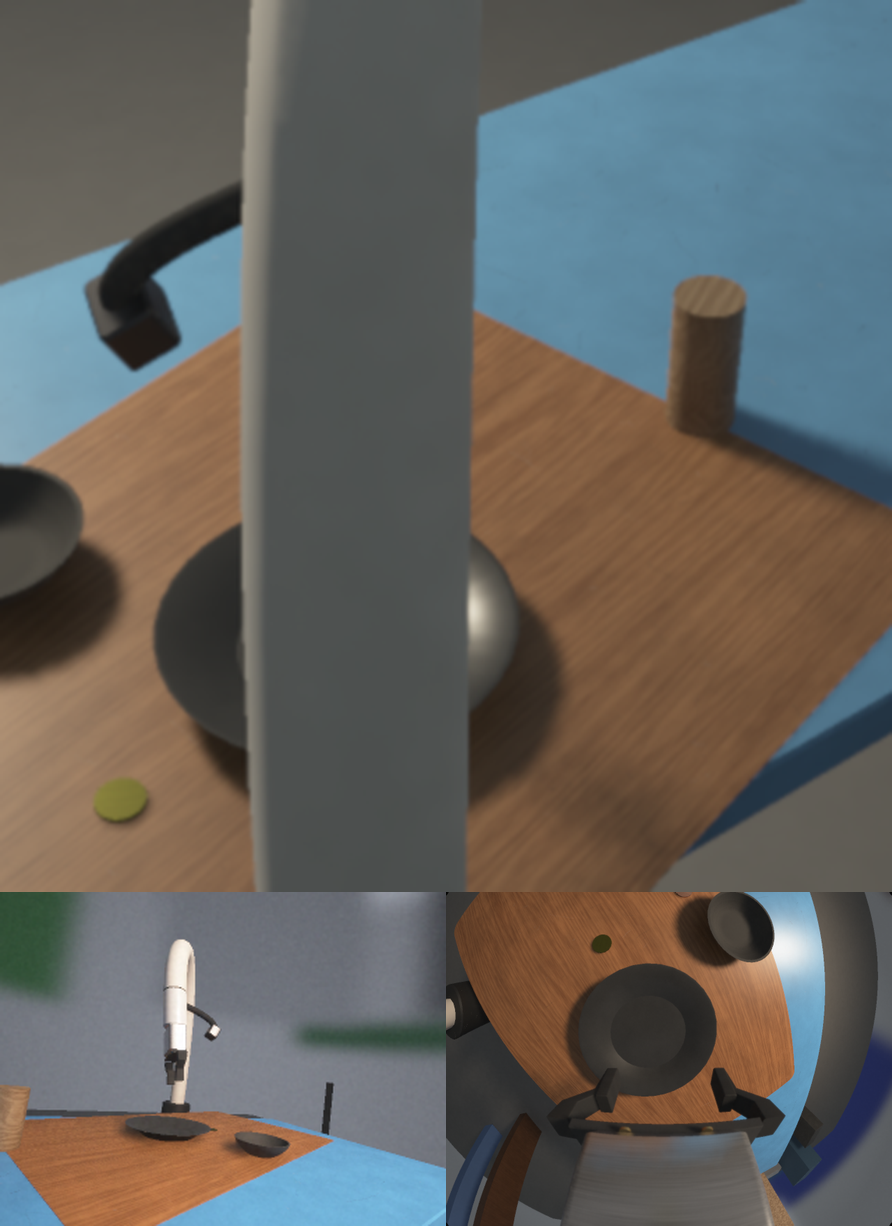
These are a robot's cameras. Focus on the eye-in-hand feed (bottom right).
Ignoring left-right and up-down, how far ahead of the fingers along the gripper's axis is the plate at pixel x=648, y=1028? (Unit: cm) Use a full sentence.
The approach depth from the fingertips to the plate at pixel x=648, y=1028 is about 9.2 cm.
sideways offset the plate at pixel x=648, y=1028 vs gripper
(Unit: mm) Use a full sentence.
The off-center distance of the plate at pixel x=648, y=1028 from the gripper centerline is 20 mm left.
